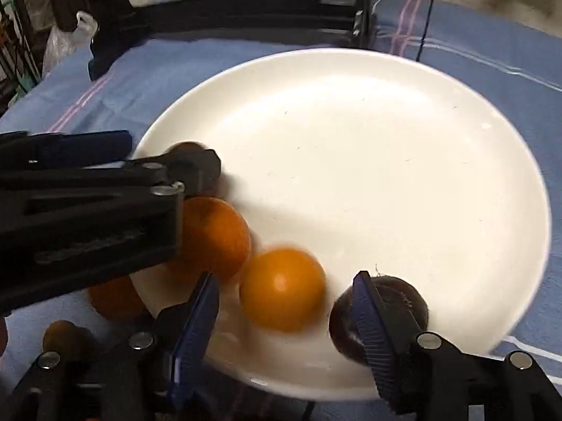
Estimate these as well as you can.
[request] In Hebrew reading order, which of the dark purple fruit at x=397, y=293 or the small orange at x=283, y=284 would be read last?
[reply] the small orange
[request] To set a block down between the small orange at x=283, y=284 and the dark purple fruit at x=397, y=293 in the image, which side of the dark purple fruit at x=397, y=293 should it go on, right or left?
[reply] left
